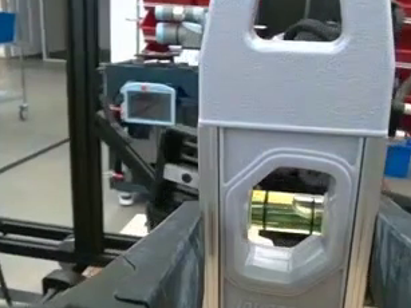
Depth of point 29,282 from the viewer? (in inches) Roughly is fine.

72 in

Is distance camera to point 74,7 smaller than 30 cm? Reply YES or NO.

NO

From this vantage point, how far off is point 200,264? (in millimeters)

91 mm

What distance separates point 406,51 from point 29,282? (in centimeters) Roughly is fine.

287 cm

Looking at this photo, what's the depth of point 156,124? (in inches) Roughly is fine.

98 in

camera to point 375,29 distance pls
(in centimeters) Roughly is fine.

8 cm

